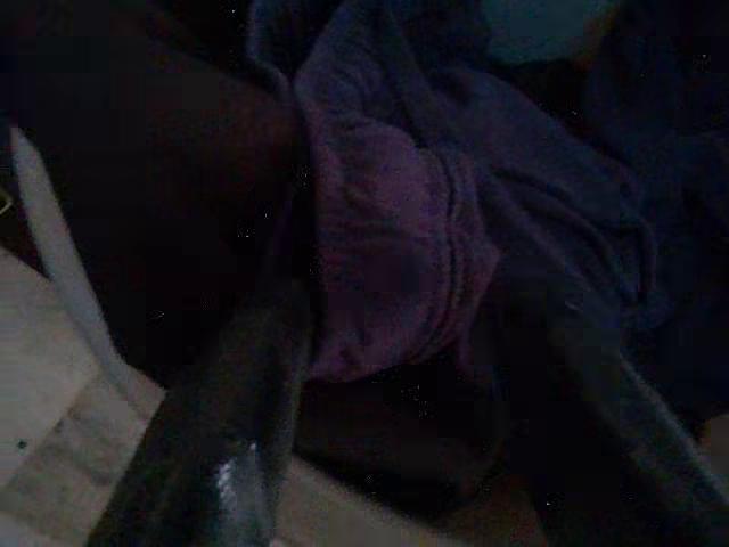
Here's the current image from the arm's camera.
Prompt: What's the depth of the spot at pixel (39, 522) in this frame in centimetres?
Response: about 59.1 cm

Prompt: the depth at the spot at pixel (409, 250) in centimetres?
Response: about 10.0 cm

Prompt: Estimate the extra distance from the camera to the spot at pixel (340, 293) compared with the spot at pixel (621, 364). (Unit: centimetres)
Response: about 3.1 cm

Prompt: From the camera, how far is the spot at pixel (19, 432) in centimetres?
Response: about 62.4 cm

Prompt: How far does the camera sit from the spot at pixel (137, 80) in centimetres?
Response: about 9.8 cm

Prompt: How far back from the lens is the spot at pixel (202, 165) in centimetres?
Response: about 9.8 cm

